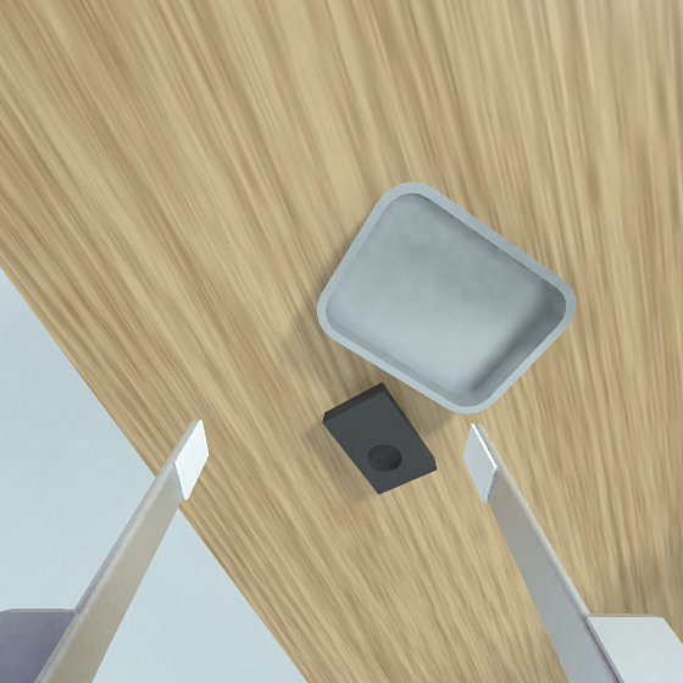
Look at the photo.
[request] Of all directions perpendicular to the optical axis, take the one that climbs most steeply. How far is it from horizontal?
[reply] 22°
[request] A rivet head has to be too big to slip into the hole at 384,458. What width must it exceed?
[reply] 2.2 centimeters
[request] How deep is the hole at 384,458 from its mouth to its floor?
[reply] 0.7 centimeters
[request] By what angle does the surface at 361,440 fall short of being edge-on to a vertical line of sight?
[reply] 90°
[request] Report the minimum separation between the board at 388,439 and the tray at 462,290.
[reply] 1.4 centimeters
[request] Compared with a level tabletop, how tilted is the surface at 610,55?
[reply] 0°
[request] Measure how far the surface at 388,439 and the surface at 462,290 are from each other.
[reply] 10.2 centimeters
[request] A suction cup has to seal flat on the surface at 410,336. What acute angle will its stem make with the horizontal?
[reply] 90°
